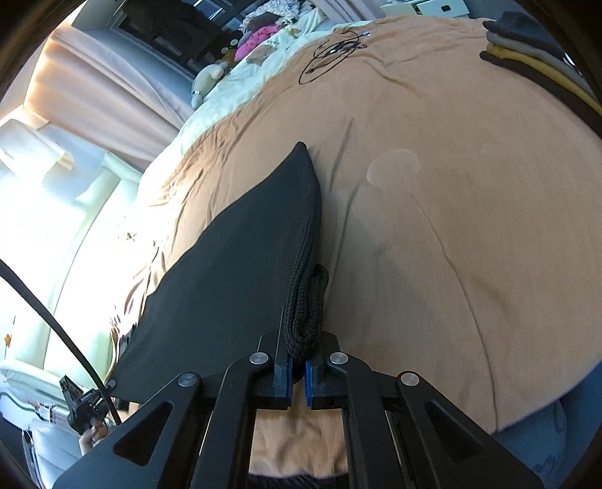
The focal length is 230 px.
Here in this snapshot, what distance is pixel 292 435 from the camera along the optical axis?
0.149 m

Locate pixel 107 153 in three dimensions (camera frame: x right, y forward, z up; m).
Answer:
(-1.433, 1.229, 0.744)

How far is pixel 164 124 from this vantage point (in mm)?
1270

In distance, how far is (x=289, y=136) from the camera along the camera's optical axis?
43.4cm

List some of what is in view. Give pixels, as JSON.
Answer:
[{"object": "rolled hem", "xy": [307, 308]}]

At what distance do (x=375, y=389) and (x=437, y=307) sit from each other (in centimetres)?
9.7

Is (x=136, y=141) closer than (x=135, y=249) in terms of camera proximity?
No

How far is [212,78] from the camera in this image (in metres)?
1.273

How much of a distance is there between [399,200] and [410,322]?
108mm

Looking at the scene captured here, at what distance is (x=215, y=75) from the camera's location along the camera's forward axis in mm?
1259

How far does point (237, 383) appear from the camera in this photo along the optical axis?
0.218 feet

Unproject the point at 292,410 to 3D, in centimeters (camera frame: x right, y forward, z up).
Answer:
(-0.3, 16.4, -13.3)

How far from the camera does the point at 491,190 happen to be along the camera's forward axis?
0.132 meters

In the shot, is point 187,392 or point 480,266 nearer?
point 187,392

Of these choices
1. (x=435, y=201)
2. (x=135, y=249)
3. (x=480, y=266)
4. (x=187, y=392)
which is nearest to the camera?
(x=187, y=392)

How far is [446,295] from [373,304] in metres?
0.057

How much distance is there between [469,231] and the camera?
0.136m
